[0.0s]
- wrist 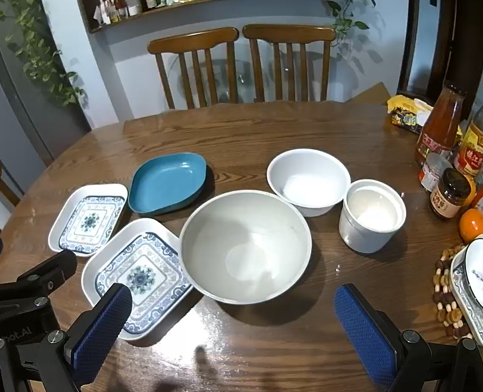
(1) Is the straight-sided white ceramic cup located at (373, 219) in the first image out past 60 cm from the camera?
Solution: No.
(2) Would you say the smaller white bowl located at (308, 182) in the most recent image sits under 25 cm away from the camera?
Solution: No.
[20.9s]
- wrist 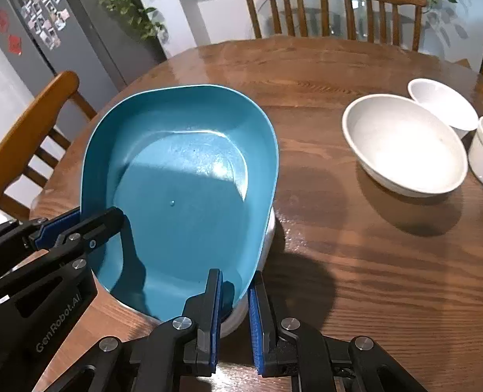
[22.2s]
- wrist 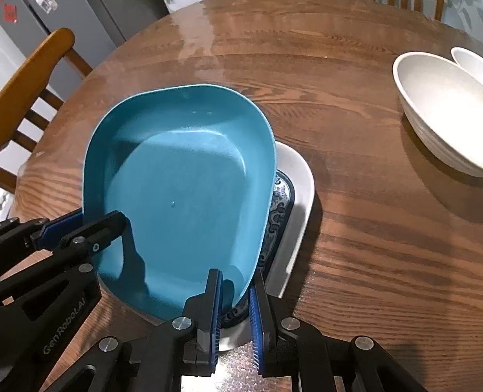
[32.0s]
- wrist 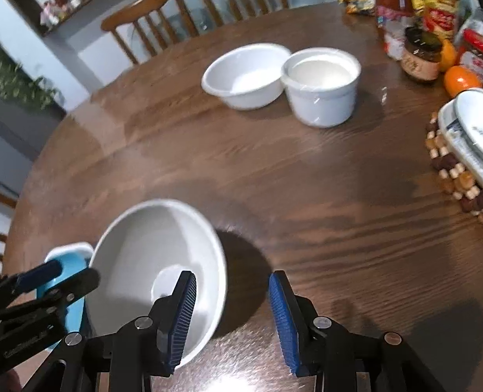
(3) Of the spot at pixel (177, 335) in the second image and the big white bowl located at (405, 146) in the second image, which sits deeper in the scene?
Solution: When the spot at pixel (177, 335) in the second image and the big white bowl located at (405, 146) in the second image are compared by camera distance, the farther is the big white bowl located at (405, 146) in the second image.
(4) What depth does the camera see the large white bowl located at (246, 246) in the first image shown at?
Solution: The camera depth at the large white bowl located at (246, 246) in the first image shown is 29.0 cm.
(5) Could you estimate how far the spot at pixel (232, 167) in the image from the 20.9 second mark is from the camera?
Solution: The distance from the camera to the spot at pixel (232, 167) in the image from the 20.9 second mark comes out to 13.7 cm.
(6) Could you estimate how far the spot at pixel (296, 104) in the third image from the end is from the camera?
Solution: The spot at pixel (296, 104) in the third image from the end sits 32.5 cm from the camera.
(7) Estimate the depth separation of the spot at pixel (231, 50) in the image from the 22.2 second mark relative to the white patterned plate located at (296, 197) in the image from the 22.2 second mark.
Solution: The distance from the camera to the spot at pixel (231, 50) in the image from the 22.2 second mark exceeds that to the white patterned plate located at (296, 197) in the image from the 22.2 second mark by 13.6 cm.
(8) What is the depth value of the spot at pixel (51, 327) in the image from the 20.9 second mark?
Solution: The distance from the camera to the spot at pixel (51, 327) in the image from the 20.9 second mark comes out to 5.5 cm.
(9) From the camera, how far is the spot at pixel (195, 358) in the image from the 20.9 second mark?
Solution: The camera depth at the spot at pixel (195, 358) in the image from the 20.9 second mark is 6.1 cm.
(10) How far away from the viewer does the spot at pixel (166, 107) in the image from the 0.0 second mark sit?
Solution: The image puts the spot at pixel (166, 107) in the image from the 0.0 second mark at a depth of 136.1 cm.
